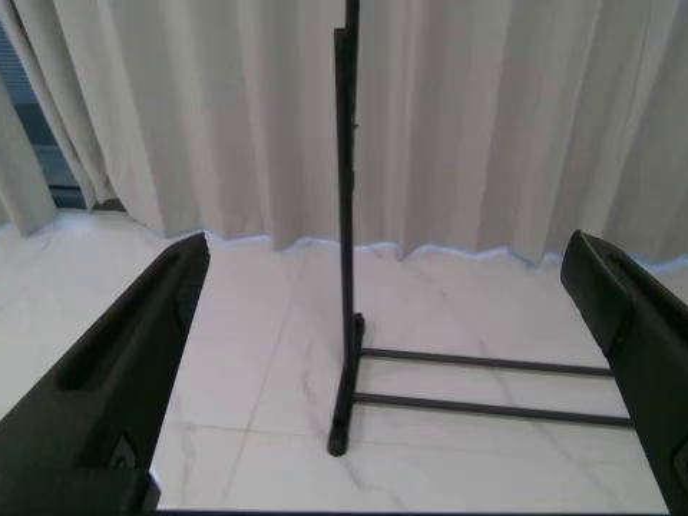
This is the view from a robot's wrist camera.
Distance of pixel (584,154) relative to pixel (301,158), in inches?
Somewhere around 33 inches.
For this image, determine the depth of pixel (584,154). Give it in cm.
About 132 centimetres from the camera.
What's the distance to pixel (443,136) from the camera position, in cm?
It's 137 centimetres away.
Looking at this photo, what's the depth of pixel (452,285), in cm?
Depth: 139 centimetres.
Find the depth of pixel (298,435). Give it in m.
Looks like 0.97 metres.
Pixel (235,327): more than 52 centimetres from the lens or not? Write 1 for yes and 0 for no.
1
